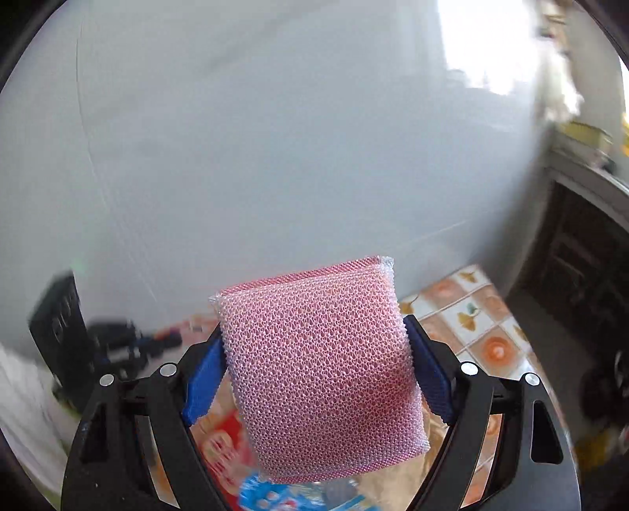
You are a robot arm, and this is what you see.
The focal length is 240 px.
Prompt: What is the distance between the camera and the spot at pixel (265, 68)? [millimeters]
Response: I'd estimate 203 millimeters.

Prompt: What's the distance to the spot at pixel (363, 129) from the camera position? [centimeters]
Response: Its depth is about 28.8 centimeters.

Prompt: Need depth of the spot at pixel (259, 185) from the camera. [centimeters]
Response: 28.2 centimeters from the camera.

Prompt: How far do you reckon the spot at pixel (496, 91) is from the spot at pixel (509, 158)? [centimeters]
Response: roughly 18.7 centimeters

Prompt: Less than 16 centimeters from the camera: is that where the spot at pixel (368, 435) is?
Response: yes

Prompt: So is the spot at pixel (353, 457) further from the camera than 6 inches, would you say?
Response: no

